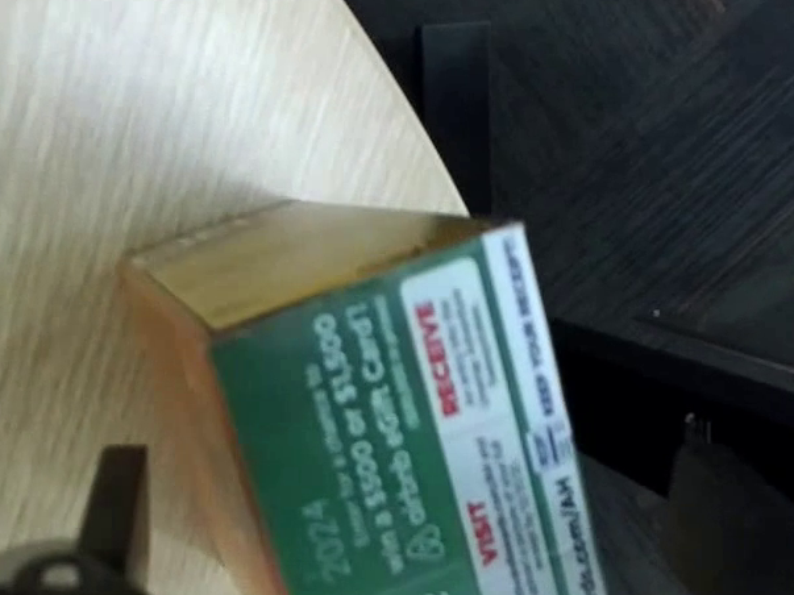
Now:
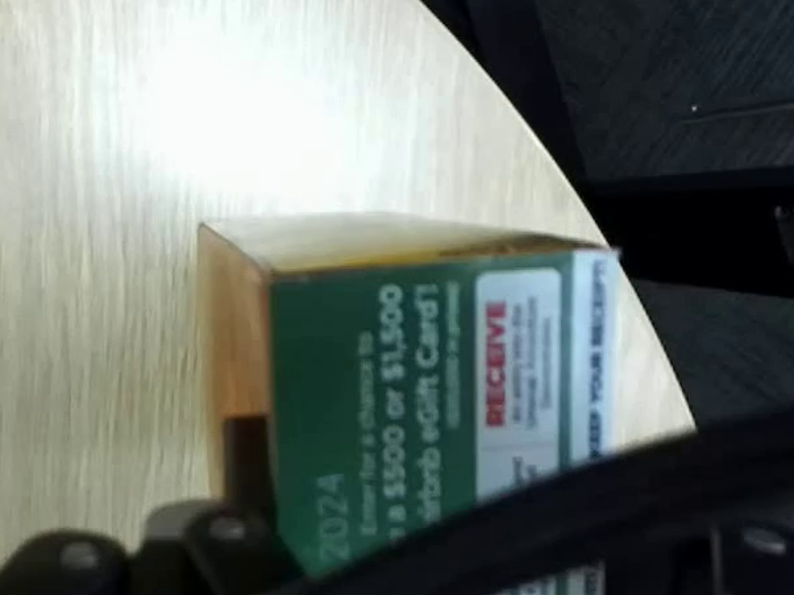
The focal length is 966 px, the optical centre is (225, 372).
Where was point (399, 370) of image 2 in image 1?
moved
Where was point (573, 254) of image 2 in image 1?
moved
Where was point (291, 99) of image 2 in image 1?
hidden
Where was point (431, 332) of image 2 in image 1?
moved
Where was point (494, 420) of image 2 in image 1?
moved
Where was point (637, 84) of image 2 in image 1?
[560, 209]
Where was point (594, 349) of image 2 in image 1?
moved
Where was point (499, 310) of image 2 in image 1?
moved
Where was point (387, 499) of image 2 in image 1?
moved
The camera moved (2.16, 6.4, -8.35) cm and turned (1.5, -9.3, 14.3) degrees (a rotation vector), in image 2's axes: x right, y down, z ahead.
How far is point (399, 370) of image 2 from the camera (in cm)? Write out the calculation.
Same point in image 1: it moved, so can't triangulate
Depth by eye ≈ 14.2 cm
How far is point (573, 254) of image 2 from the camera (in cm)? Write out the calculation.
Same point in image 1: it moved, so can't triangulate
Depth by eye ≈ 13.8 cm
